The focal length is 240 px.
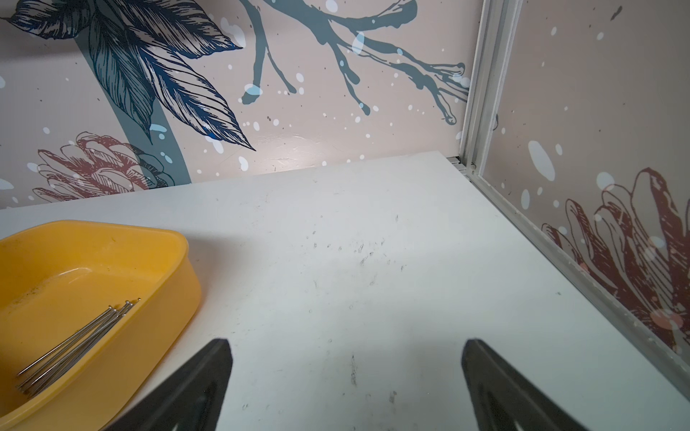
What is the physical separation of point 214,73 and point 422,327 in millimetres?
482

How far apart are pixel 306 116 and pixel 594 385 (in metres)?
0.483

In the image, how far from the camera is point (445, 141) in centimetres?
51.5

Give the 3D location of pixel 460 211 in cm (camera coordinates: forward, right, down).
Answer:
(34.0, 16.0, -0.2)

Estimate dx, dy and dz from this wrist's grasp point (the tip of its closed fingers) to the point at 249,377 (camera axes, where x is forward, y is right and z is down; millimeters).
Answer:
(101, -79, 74)

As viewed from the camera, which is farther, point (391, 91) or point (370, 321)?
point (391, 91)

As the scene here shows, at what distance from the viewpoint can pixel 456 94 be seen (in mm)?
475

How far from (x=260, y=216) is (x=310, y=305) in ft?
0.597

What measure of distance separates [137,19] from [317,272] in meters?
0.464

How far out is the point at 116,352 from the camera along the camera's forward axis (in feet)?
0.547

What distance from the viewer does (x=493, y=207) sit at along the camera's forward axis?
13.42 inches

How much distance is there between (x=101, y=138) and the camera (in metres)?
0.449

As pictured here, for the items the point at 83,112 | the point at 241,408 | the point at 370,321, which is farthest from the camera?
the point at 83,112

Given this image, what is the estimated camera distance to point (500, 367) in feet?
0.251

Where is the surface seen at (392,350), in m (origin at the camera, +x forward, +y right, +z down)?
(0.203, 0.039, 0.107)

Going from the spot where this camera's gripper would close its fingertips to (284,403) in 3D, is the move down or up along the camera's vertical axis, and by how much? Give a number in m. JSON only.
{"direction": "down", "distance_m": 0.082}

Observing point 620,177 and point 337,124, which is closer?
point 620,177

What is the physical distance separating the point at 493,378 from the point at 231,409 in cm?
18.9

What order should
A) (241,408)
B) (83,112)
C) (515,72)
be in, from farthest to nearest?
(83,112)
(515,72)
(241,408)

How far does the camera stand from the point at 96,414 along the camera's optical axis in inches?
6.35

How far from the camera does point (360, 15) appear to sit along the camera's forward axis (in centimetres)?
40.2

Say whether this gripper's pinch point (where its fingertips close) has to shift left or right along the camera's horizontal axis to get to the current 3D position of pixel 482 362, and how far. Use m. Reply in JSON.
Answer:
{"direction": "right", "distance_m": 0.046}

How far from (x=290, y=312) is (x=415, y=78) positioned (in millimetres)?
433

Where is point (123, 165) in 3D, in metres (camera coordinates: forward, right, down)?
(0.473, -0.436, -0.087)

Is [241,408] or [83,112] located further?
[83,112]

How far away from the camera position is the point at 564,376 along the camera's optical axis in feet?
0.584

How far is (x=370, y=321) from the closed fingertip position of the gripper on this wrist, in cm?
13.8
